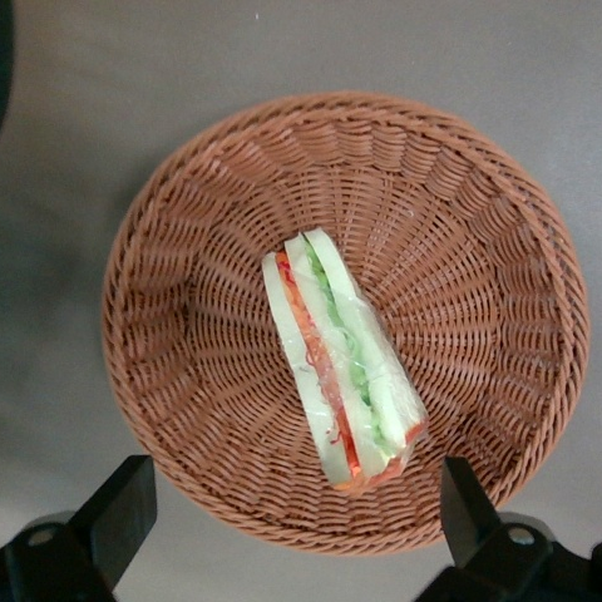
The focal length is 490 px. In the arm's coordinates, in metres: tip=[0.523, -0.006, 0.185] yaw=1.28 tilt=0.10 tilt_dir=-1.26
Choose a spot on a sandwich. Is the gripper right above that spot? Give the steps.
Sandwich: pixel (339, 363)
Spot straight below the gripper: (327, 371)
Offset right in the image ≈ 0.005 m
Offset up in the image ≈ 0.004 m
Image right, in the arm's axes = (cos(yaw), sin(yaw)) = (cos(1.28), sin(1.28)) = (0.287, 0.958)
Image up, in the arm's axes = (-sin(yaw), cos(yaw)) = (-0.958, 0.287)
Move = offset right · image right + offset up · image up = 0.005 · (0.287, 0.958) + 0.004 · (-0.958, 0.287) = (-0.002, 0.006) m
Target = tip + move = (0.523, -0.006) + (-0.002, 0.006) = (0.521, 0.000) m
Length of the move = √((-0.002)² + 0.006²) = 0.006 m
Lined up (within 0.02 m)? 0.006 < 0.02, so yes
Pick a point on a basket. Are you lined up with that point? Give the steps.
Basket: pixel (197, 251)
Spot straight below the gripper: (327, 371)
Offset right in the image ≈ -0.095 m
Offset up in the image ≈ 0.053 m
Image right, in the arm's axes = (cos(yaw), sin(yaw)) = (cos(1.28), sin(1.28)) = (0.287, 0.958)
Image up, in the arm's axes = (-sin(yaw), cos(yaw)) = (-0.958, 0.287)
Move = offset right · image right + offset up · image up = -0.095 · (0.287, 0.958) + 0.053 · (-0.958, 0.287) = (-0.078, -0.076) m
Target = tip + move = (0.523, -0.006) + (-0.078, -0.076) = (0.445, -0.082) m
Length of the move = √((-0.078)² + (-0.076)²) = 0.109 m
Lined up (within 0.02 m)? 0.109 ≥ 0.02, so no
